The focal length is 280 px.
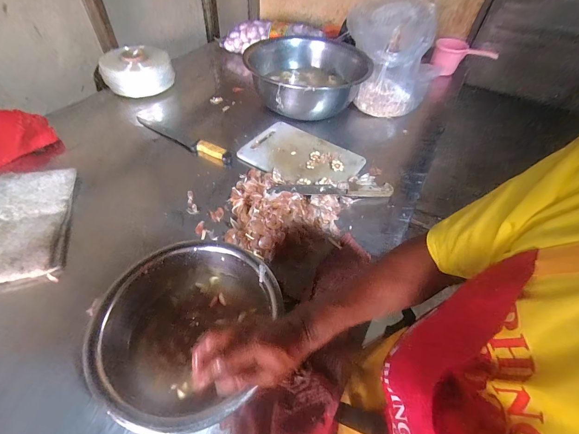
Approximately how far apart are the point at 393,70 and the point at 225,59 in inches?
30.32

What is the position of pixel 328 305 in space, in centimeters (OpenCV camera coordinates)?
(5.4, 12.3, 37.8)

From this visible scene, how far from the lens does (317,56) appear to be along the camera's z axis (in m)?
1.13

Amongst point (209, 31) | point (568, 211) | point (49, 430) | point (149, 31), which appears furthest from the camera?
point (209, 31)

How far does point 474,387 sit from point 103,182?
2.845 feet

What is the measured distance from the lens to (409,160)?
90.3cm

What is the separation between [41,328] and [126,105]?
0.81 metres

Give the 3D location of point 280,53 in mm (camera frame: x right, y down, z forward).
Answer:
(-35, -634, 1087)

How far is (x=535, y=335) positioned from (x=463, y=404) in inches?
3.48

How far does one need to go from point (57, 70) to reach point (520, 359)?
4.614 feet

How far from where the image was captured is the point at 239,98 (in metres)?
1.07

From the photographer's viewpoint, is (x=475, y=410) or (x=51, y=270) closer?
(x=475, y=410)

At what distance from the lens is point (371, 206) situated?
30.01 inches

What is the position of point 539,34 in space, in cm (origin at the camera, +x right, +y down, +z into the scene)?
(153.1, -111.6, 176.0)

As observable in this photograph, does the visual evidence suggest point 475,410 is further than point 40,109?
No

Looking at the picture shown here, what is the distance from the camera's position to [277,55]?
108.1cm

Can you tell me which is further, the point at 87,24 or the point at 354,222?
the point at 87,24

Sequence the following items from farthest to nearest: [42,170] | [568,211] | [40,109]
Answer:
[40,109] → [42,170] → [568,211]

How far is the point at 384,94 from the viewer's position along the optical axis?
1.00 meters

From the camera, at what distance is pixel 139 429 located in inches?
13.12

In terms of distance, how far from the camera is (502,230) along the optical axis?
0.912 feet

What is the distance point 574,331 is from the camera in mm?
179

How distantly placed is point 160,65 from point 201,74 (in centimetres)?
32.0
